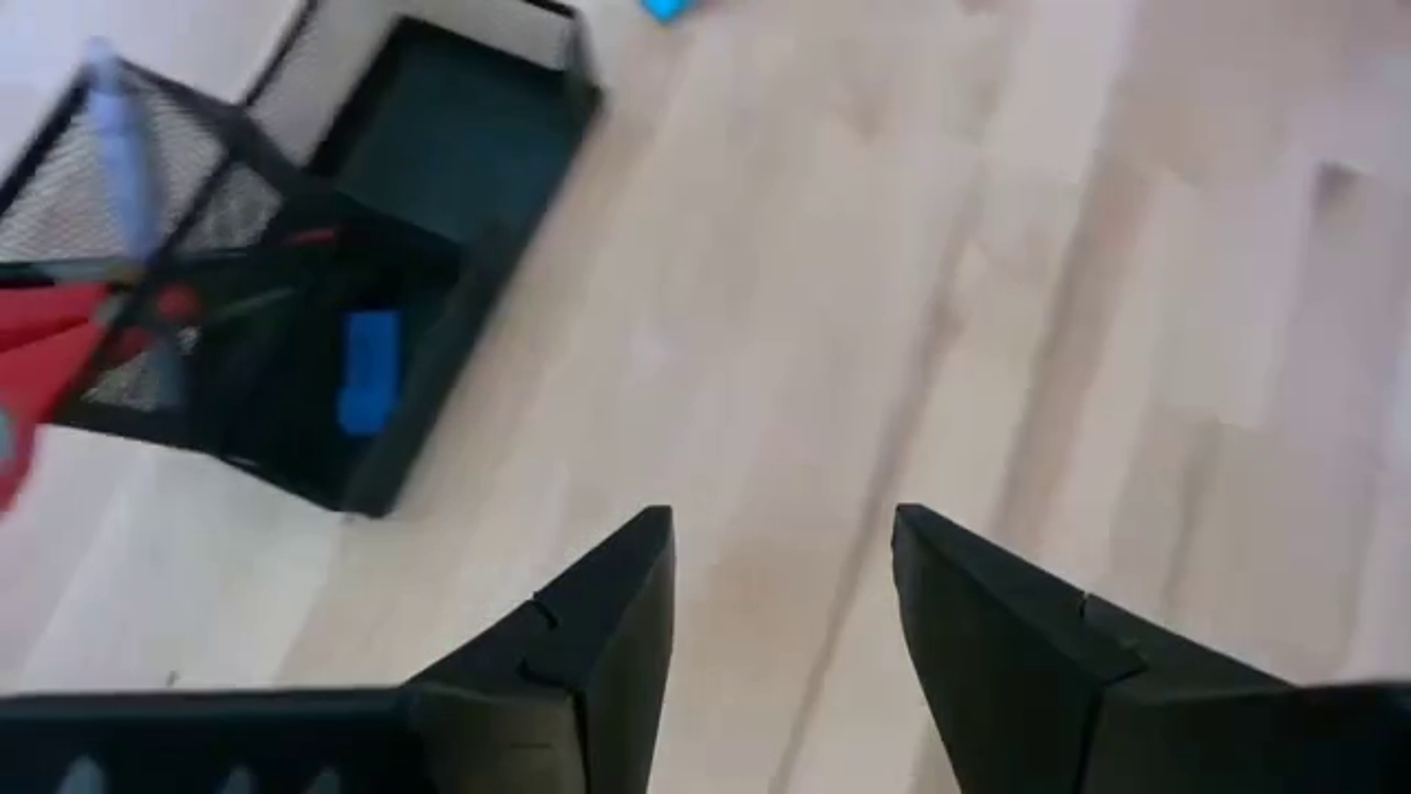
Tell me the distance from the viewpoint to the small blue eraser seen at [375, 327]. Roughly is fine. 29cm
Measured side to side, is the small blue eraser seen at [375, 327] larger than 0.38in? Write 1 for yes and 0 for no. 1
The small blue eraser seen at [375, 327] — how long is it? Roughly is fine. 5cm
